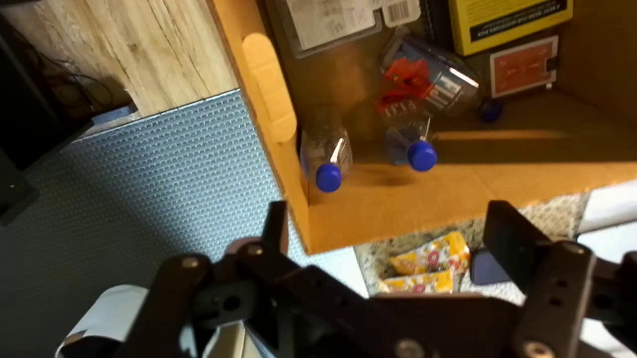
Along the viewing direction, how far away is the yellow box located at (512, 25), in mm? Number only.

467

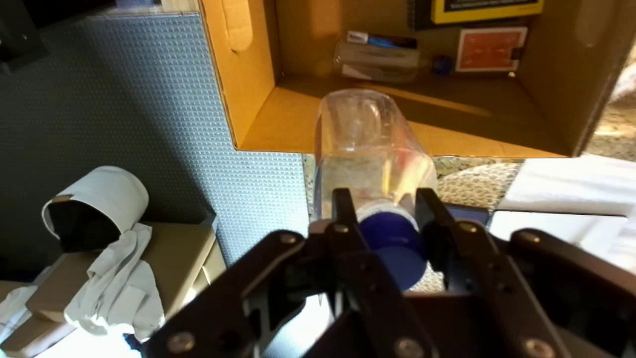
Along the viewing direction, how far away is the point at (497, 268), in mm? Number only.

98

